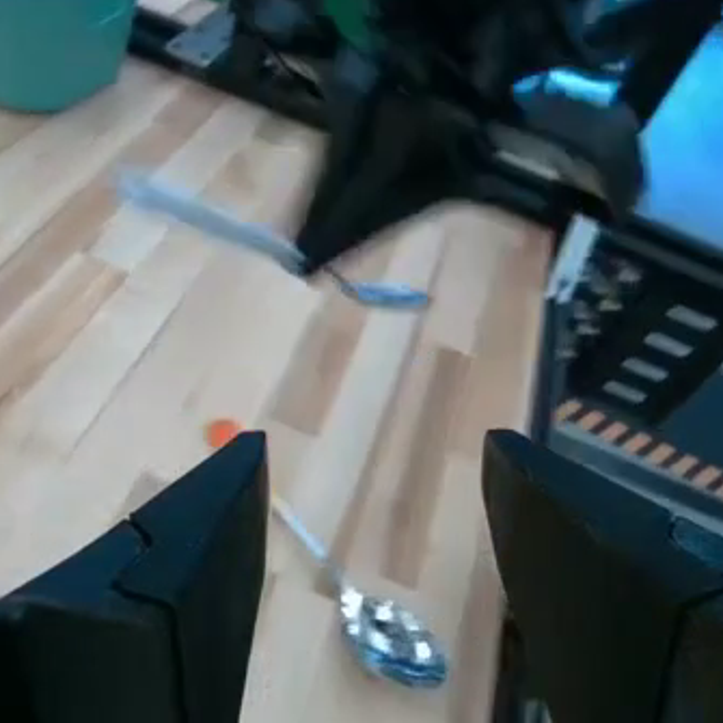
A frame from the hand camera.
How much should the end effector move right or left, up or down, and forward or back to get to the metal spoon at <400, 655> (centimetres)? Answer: right 3.6 / down 23.2 / forward 20.0
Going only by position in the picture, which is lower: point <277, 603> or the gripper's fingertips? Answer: point <277, 603>
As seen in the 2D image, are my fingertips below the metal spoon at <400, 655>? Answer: no
